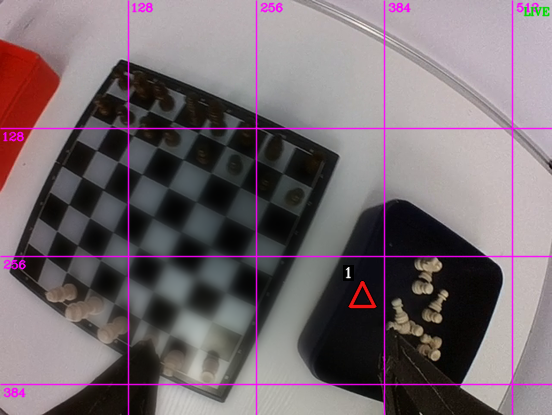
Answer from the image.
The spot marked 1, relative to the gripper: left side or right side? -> Right.
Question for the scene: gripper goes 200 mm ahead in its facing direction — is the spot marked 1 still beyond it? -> Nope.
